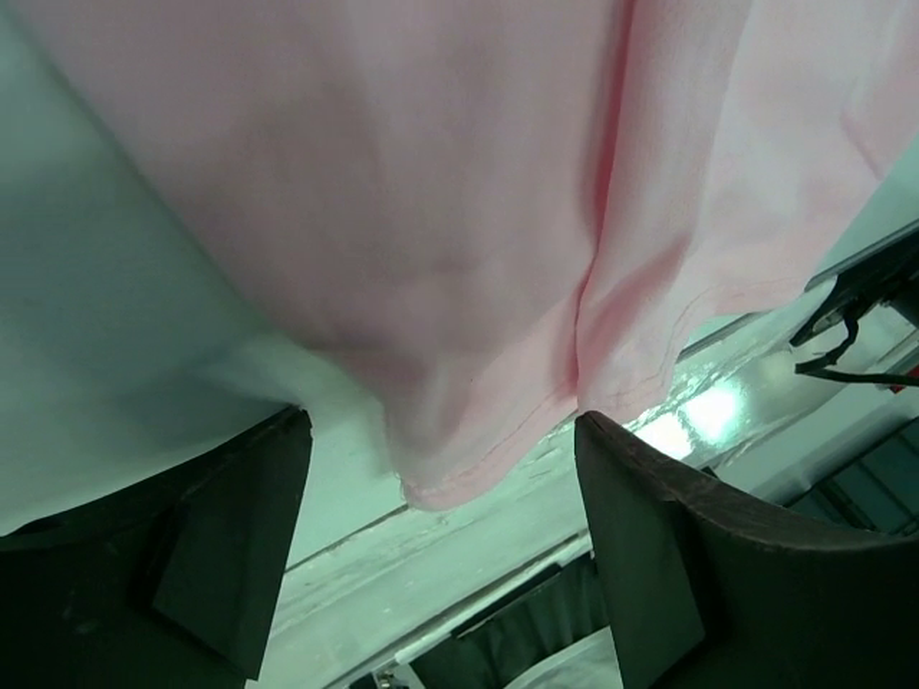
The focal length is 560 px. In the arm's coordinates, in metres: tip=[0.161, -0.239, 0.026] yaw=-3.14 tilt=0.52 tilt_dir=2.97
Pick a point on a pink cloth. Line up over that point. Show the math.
Pink cloth: at (493, 201)
Where the gripper would land: (432, 399)
Offset right in the image ~ 0.020 m
Offset up in the image ~ 0.055 m
Image right, in the arm's axes = (cos(yaw), sin(yaw)) = (cos(-3.14), sin(-3.14)) = (-1.000, -0.002)
Image up, in the arm's axes = (-sin(yaw), cos(yaw)) = (0.002, -1.000)
Move = offset right * image right + offset up * image up = 0.020 * (-1.000, -0.002) + 0.055 * (0.002, -1.000) = (-0.020, -0.055) m
New position = tip + move = (0.161, -0.239) + (-0.020, -0.055) = (0.141, -0.294) m
Length of the move = sqrt((-0.020)**2 + (-0.055)**2) = 0.059 m
Lined up already (within 0.02 m)? 0.059 >= 0.02, so no
